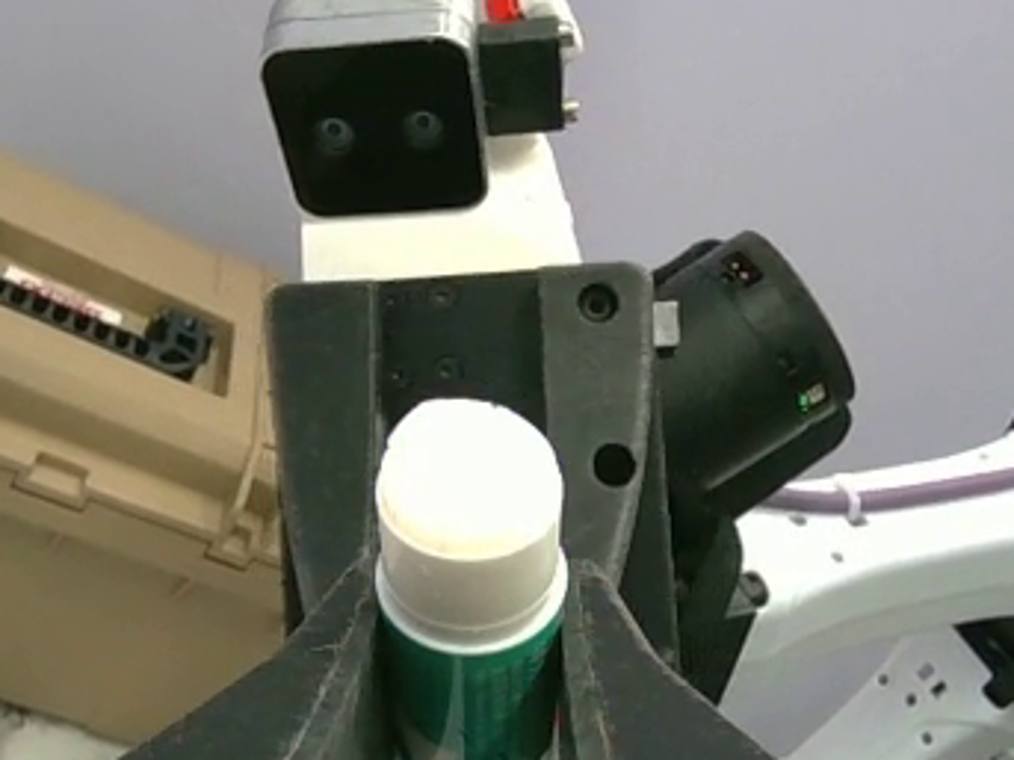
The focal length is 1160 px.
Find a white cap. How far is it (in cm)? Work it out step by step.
Position in the image: (468, 471)
Endpoints: (465, 399), (473, 647)
Apparent size = √((473 − 465)² + (647 − 399)²) = 248 px
Physical size ≈ 2.4 cm
Depth = focal length × physical size ÷ apparent size = 1160 × 2.4 ÷ 248 = 11.2 cm
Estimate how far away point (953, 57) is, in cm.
70.5
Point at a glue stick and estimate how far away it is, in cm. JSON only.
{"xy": [474, 575], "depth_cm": 10.6}
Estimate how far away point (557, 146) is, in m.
0.75
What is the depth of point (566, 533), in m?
0.20
